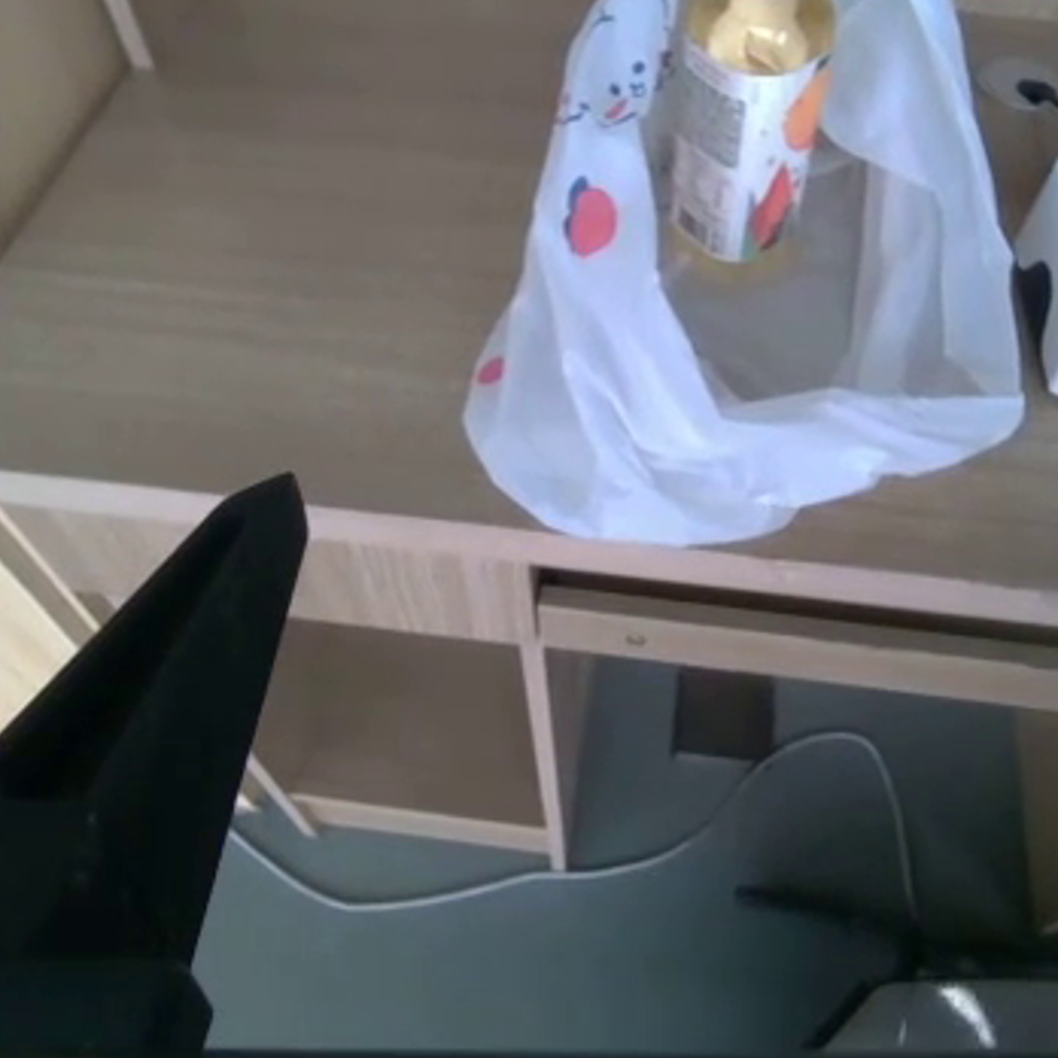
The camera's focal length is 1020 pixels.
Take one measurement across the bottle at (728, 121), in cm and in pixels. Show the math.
Real span ≈ 7.1 cm
Endpoints: (675, 115), (816, 133)
Span in the image = √((816 − 675)² + (133 − 115)²) = 142 px
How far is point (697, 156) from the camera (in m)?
0.52
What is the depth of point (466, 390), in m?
0.52
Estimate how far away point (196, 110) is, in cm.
65.4
